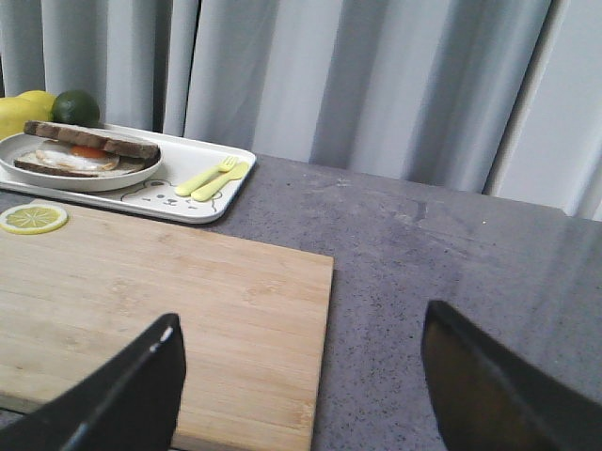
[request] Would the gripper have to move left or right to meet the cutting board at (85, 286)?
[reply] Left.
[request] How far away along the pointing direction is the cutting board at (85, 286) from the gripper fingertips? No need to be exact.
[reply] Approximately 24 centimetres.
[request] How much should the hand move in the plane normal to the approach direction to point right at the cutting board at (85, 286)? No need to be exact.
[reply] Left 18 centimetres and down 12 centimetres.
